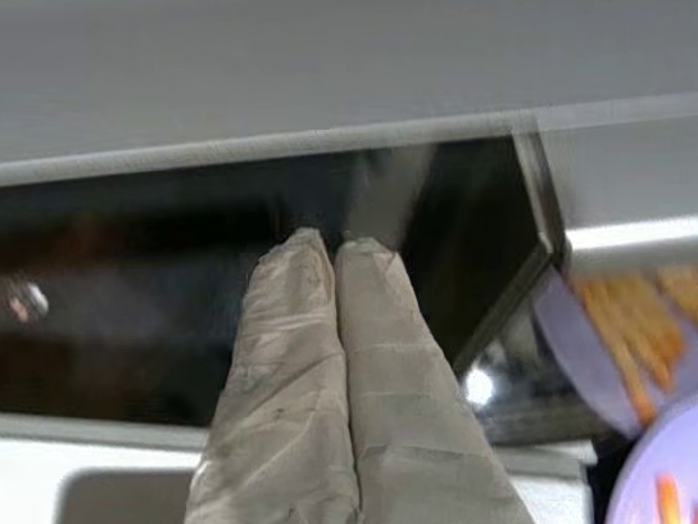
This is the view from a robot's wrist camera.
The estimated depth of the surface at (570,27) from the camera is 218 millimeters.
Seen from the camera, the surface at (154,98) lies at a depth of 201 millimeters.
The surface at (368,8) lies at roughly 217 millimeters from the camera.
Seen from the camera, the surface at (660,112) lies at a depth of 209 millimeters.
